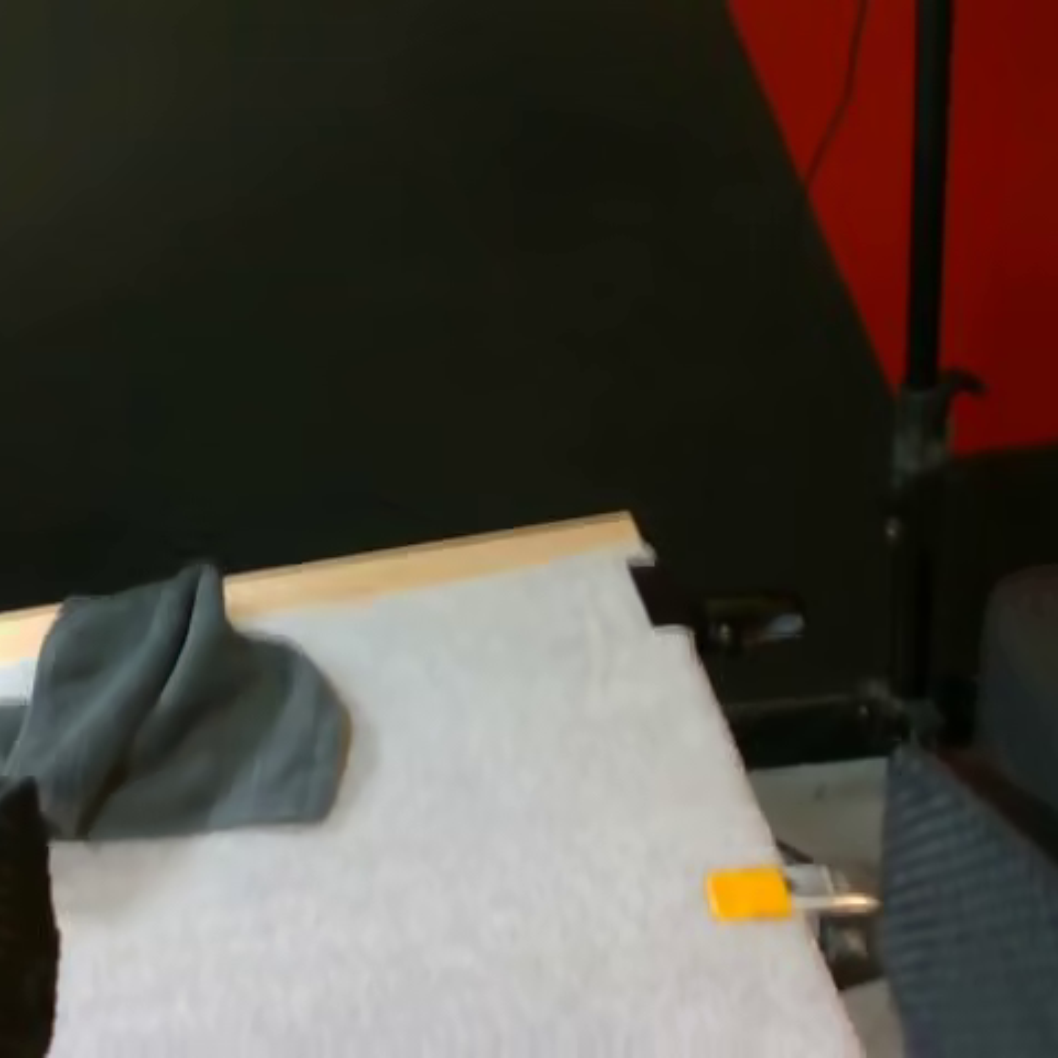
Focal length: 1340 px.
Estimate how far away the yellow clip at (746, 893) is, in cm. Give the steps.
Actual span ≈ 3.4 cm
Edges: (708, 896), (789, 891)
Span in the image = sqrt((789 - 708)^2 + (896 - 891)^2) = 81 px
Distance = focal length * actual span / span in the image = 1340 * 3.4 / 81 = 56.2 cm
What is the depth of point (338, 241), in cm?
130.0
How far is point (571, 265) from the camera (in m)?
1.313
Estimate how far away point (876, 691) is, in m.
1.277
